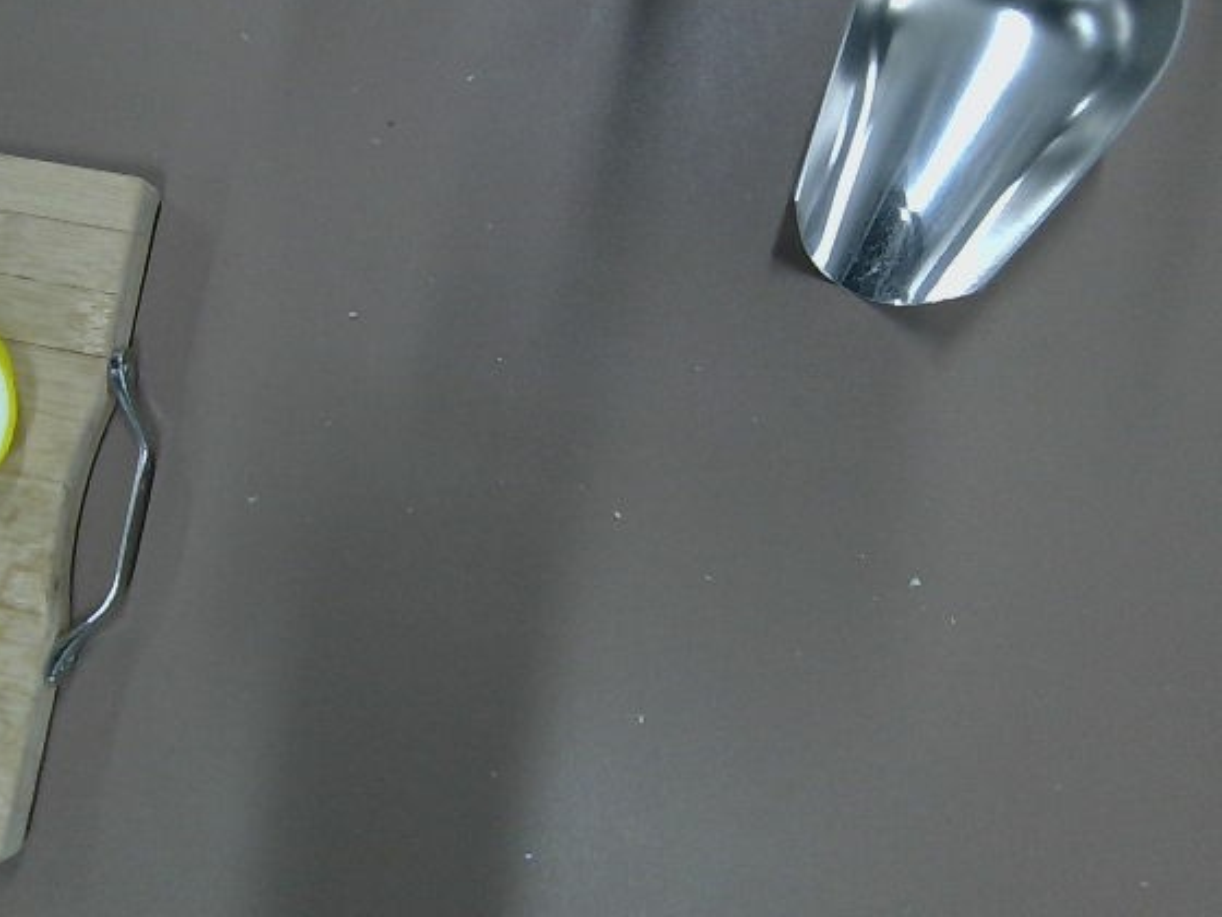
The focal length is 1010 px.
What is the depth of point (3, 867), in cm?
34.9
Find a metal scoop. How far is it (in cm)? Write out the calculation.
Pixel: (983, 75)
Opposite edges: (851, 15), (1113, 138)
Size in pixels = sqrt((1113 - 851)**2 + (138 - 15)**2) = 289 px
Real size ~ 9.2 cm
Distance = focal length * real size / size in pixels = 1010 * 9.2 / 289 = 32.2 cm
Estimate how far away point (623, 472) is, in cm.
34.9
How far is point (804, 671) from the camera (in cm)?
33.9
